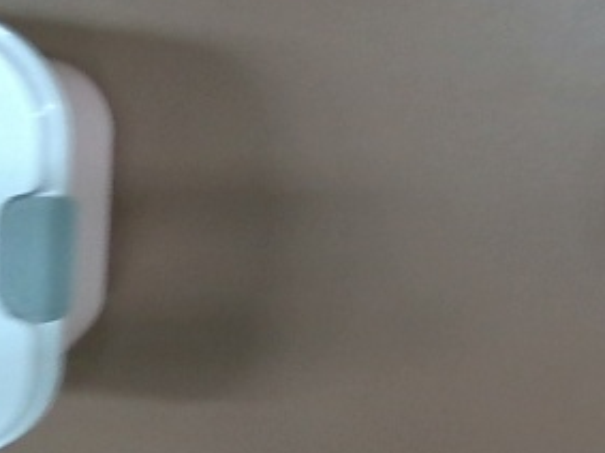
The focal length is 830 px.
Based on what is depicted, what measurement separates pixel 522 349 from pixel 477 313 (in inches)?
1.64

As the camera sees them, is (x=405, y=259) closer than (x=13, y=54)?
No

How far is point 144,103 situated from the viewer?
22.94 inches

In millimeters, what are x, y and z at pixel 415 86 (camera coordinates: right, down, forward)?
(77, -94, 551)

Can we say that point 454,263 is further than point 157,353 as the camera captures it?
No

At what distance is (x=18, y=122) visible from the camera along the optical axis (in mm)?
437

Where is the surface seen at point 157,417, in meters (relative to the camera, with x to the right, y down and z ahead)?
(-0.102, 0.138, 0.620)

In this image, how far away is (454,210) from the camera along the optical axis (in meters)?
0.561

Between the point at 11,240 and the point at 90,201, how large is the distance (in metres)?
0.092

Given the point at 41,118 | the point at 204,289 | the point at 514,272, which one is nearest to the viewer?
the point at 41,118

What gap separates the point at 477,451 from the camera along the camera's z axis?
587 mm

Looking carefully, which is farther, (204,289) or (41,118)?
(204,289)

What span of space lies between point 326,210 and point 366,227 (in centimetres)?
3.0

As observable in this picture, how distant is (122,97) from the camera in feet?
1.916

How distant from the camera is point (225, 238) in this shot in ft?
1.934

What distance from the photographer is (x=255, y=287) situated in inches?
23.31

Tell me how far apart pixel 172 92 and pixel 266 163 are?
0.078 m

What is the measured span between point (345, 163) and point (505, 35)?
13.8 centimetres

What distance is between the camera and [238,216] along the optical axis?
586 mm

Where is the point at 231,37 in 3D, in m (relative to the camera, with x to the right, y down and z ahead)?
(-0.045, -0.126, 0.566)

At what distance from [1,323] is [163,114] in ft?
0.612

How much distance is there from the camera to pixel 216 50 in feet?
1.866

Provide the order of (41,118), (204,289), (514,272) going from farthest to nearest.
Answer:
1. (204,289)
2. (514,272)
3. (41,118)
